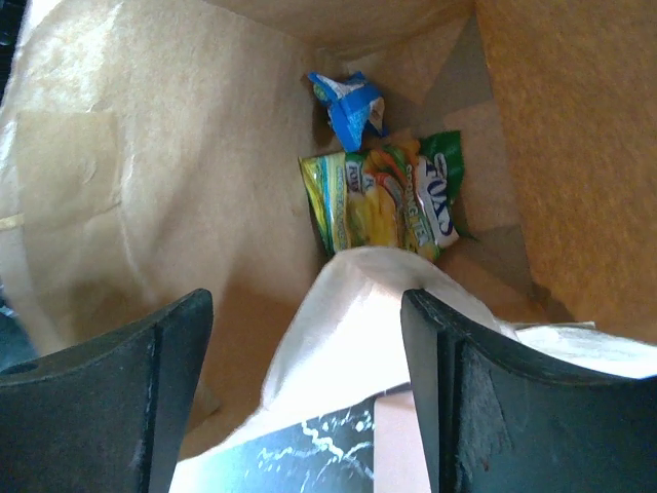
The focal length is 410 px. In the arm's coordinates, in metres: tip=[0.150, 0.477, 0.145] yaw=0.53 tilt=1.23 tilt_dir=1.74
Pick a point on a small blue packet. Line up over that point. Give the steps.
Small blue packet: pixel (348, 103)
Where the gripper would land: (166, 308)
Gap right in the picture ≈ 0.108 m
Gap up in the picture ≈ 0.156 m
Picture right, in the arm's axes = (cos(yaw), sin(yaw)) = (cos(0.53), sin(0.53)) = (0.863, 0.506)
Picture up, in the arm's axes = (-sin(yaw), cos(yaw)) = (-0.506, 0.863)
Move = gap right × picture right + gap up × picture up = 0.108 × (0.863, 0.506) + 0.156 × (-0.506, 0.863) = (0.014, 0.189) m
Target = tip + move = (0.150, 0.477) + (0.014, 0.189) = (0.164, 0.666) m
Length of the move = √(0.014² + 0.189²) = 0.190 m
Already lined up (within 0.02 m)? 0.190 ≥ 0.02, so no
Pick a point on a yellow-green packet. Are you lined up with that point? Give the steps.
Yellow-green packet: pixel (391, 200)
Where the gripper would land: (166, 308)
Gap right in the picture ≈ 0.164 m
Gap up in the picture ≈ 0.093 m
Picture right, in the arm's axes = (cos(yaw), sin(yaw)) = (cos(0.53), sin(0.53)) = (0.863, 0.506)
Picture up, in the arm's axes = (-sin(yaw), cos(yaw)) = (-0.506, 0.863)
Move = gap right × picture right + gap up × picture up = 0.164 × (0.863, 0.506) + 0.093 × (-0.506, 0.863) = (0.094, 0.163) m
Target = tip + move = (0.150, 0.477) + (0.094, 0.163) = (0.244, 0.640) m
Length of the move = √(0.094² + 0.163²) = 0.188 m
Lined up (within 0.02 m)? 0.188 ≥ 0.02, so no
